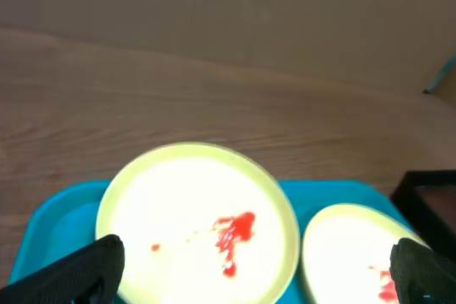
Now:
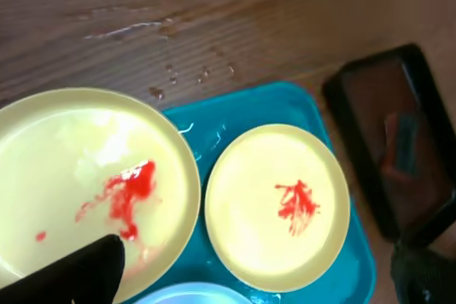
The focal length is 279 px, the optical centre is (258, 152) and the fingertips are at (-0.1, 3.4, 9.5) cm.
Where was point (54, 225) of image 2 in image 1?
[168, 241]
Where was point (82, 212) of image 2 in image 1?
[193, 237]
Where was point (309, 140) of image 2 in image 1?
[391, 227]
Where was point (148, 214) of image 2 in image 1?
[246, 256]
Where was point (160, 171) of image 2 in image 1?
[259, 221]
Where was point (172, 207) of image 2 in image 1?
[268, 257]
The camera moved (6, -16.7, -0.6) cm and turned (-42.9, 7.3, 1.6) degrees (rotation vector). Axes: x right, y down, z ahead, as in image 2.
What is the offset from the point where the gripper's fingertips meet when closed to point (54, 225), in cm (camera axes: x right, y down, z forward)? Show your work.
In image 1: (168, 241)
Lens distortion: small
Corrected for the turn = (168, 241) rotated by (42.9, -7.3, -1.6) degrees = (119, 23)
Parallax in y = 23 − 225 = -202 px
Pixels from centre = 23 − 152 = -129 px
Depth = (focal length × move down − pixels from centre × move ahead) / parallax = (279 × (-16.7) − (-129) × (-0.6)) / (-202) = (-4659.3 − 77.4) / (-202) = -4736.7 / (-202) = 23.4 cm
Right of the camera ≈ -17.4 cm
Down from the camera ≈ 6.2 cm
Offset = (right, down, depth) − fingertips = (-17.4, 6.2, 23.4) − (-0.1, 3.4, 9.5) = (-17.3, 2.8, 13.9) cm
Would closing now pinch that exact spot? no
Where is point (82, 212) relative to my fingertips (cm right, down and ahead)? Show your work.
In image 1: (193, 237)
Lens distortion: small
Corrected for the turn = (193, 237) rotated by (42.9, -7.3, -1.6) degrees = (147, 18)
Parallax in y = 18 − 212 = -194 px
Pixels from centre = 18 − 152 = -134 px
Depth = (focal length × move down − pixels from centre × move ahead) / parallax = (279 × (-16.7) − (-134) × (-0.6)) / (-194) = (-4659.3 − 80.4) / (-194) = -4739.7 / (-194) = 24.4 cm
Right of the camera ≈ -15.6 cm
Down from the camera ≈ 5.3 cm
Offset = (right, down, depth) − fingertips = (-15.6, 5.3, 24.4) − (-0.1, 3.4, 9.5) = (-15.5, 1.9, 14.9) cm
Would closing now pinch that exact spot? no
